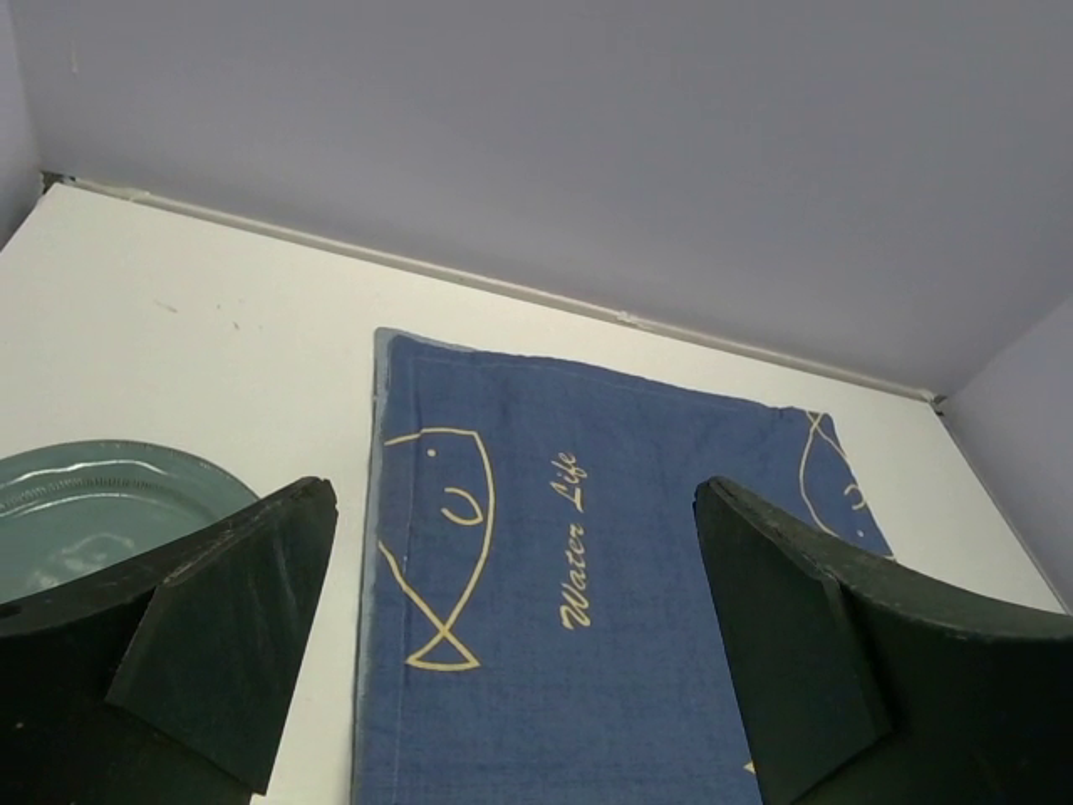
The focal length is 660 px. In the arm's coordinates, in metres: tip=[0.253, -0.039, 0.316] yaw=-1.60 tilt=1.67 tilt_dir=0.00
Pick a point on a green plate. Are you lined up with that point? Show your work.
Green plate: at (101, 503)
Where the gripper would land, going straight down: below the image
Offset right in the image: about -0.178 m
Offset up in the image: about 0.155 m
Image right, in the arm's axes = (cos(yaw), sin(yaw)) = (cos(-1.60), sin(-1.60)) = (-0.029, -1.000)
Image up, in the arm's axes = (-sin(yaw), cos(yaw)) = (1.000, -0.029)
Move = offset right * image right + offset up * image up = -0.178 * (-0.029, -1.000) + 0.155 * (1.000, -0.029) = (0.160, 0.174) m
Target = tip + move = (0.253, -0.039) + (0.160, 0.174) = (0.413, 0.135) m
Length of the move = sqrt(0.160^2 + 0.174^2) = 0.236 m
Lined up (within 0.02 m)? 0.236 >= 0.02, so no
